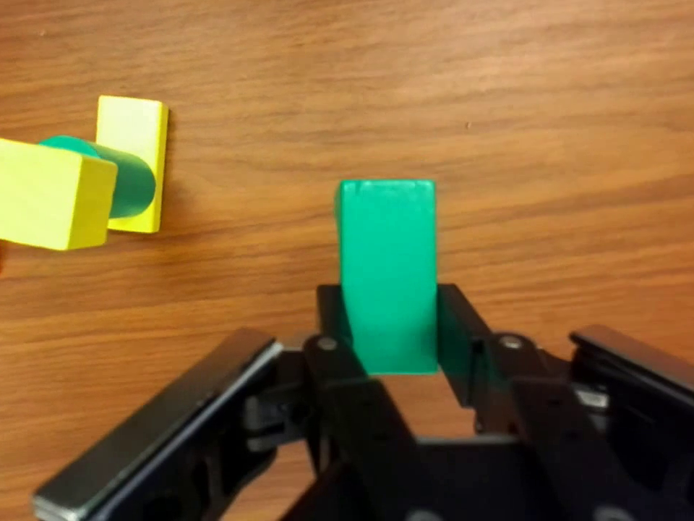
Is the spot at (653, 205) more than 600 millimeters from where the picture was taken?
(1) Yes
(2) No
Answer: 2
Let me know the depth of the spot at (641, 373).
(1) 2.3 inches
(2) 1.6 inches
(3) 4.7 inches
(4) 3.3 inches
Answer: 3
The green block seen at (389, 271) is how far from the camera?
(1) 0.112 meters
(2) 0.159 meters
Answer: 2
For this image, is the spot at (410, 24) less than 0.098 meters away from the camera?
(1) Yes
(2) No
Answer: 2
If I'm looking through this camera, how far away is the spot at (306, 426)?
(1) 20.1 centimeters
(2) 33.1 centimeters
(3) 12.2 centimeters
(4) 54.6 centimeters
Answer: 3
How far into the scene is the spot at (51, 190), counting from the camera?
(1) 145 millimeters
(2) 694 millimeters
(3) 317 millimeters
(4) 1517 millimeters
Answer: 1
